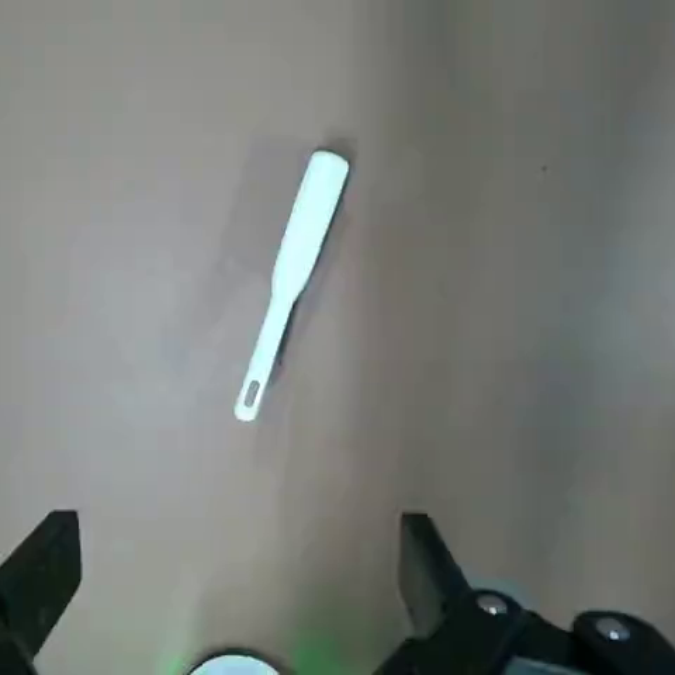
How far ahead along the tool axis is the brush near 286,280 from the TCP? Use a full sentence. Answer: Measured along the approach axis, the fingertips are short of the brush near 286,280 by 405 millimetres.
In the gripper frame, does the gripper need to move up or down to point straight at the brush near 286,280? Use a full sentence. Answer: In the gripper's frame, the vertical direction toward the brush near 286,280 is up.
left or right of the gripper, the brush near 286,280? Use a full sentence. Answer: Relative to the gripper, the brush near 286,280 is on the right.
